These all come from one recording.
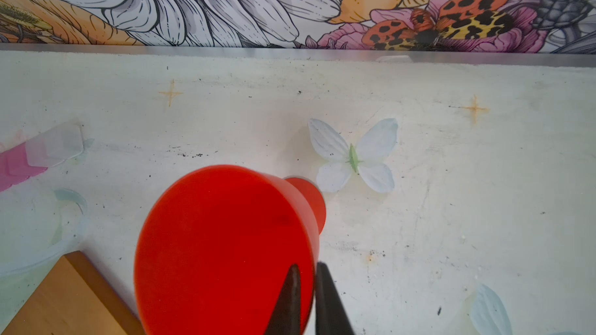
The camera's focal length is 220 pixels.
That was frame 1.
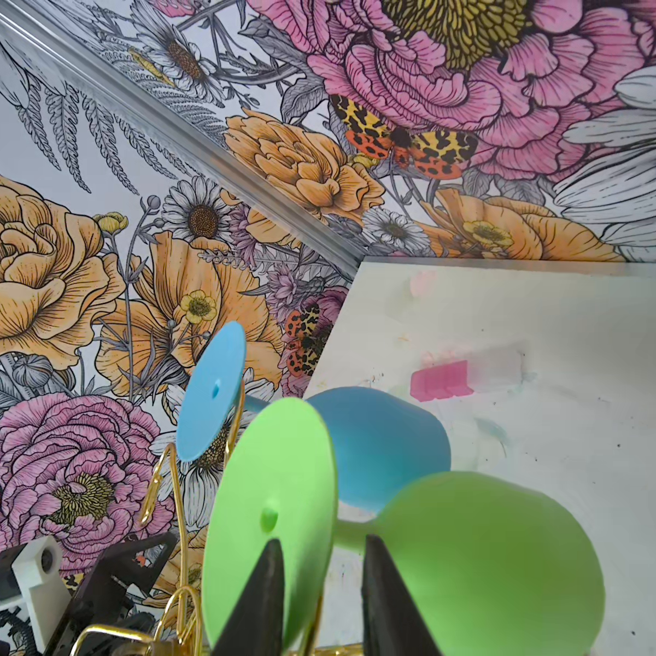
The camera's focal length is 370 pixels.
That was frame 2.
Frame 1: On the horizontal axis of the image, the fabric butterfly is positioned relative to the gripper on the right.
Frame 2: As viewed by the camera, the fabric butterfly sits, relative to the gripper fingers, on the right.
